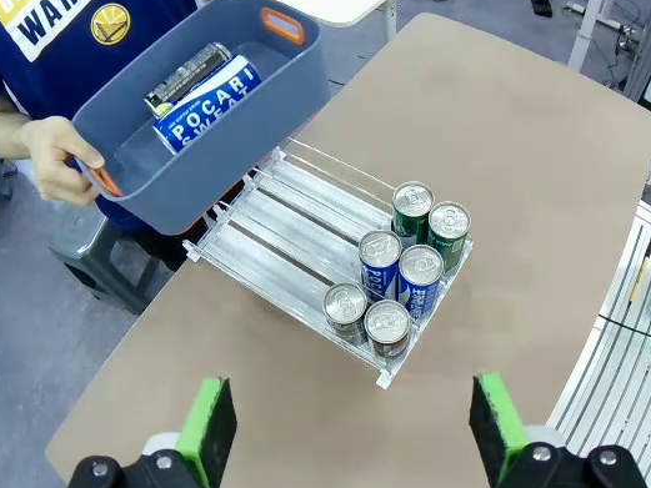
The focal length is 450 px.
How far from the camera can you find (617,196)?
2.171 feet

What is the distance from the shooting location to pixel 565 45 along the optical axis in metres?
2.017

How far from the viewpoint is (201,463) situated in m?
0.104

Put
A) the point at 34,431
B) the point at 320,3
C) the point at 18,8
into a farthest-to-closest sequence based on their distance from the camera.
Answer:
the point at 34,431, the point at 320,3, the point at 18,8

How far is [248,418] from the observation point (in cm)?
59.3

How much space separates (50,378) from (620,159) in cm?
202.7

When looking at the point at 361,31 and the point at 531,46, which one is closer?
the point at 531,46

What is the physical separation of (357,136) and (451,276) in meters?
0.312

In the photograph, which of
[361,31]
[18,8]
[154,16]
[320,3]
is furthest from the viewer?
[361,31]

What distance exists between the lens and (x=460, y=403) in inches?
22.13

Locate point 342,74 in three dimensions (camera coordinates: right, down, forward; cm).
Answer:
(7.9, -84.0, 212.0)

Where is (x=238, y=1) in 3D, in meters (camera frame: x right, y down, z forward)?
(-0.116, -0.309, 0.512)

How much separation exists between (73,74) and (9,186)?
206.1 cm

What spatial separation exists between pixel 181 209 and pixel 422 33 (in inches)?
28.23

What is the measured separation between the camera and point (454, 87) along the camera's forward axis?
812 millimetres

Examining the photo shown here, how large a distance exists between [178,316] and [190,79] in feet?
1.200

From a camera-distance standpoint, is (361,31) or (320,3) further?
(361,31)

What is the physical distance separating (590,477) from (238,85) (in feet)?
1.620

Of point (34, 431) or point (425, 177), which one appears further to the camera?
point (34, 431)

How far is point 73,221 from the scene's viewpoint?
1.389 metres

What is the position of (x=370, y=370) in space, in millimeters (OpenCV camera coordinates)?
(61, 174, 602)

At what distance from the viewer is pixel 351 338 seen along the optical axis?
570 millimetres

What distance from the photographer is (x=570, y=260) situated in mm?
627
